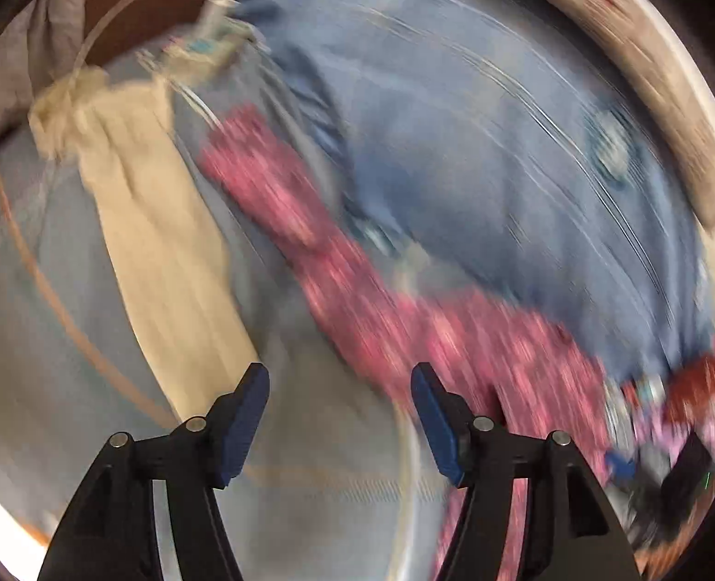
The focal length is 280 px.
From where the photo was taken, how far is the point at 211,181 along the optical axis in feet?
0.71

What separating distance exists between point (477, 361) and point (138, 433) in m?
0.34

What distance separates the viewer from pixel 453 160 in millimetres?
307

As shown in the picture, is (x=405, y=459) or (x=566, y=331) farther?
(x=566, y=331)

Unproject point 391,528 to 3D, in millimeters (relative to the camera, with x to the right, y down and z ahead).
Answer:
(32, 209, 184)

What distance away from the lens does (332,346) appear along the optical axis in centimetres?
25.6

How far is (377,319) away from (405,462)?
0.14 metres

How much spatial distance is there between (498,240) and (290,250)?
290mm

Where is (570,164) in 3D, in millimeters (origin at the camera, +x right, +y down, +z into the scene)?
(307, -181, 291)

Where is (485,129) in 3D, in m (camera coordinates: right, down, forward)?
(0.158, -0.198, 0.282)

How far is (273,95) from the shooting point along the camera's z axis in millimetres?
258

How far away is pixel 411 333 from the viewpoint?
0.28 meters

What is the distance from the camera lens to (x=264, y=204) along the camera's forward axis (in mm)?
224

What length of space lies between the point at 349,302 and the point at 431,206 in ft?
0.59

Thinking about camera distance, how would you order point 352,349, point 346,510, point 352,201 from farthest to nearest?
point 352,201 > point 352,349 > point 346,510

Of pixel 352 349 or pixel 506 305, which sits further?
pixel 506 305

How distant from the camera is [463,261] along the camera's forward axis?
396 mm

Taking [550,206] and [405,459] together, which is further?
[550,206]

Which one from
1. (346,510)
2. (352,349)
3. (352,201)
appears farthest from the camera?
(352,201)

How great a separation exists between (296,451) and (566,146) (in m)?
0.48

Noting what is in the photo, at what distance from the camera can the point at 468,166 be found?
310 mm

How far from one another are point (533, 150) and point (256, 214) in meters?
0.35

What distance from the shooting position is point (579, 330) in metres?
0.44
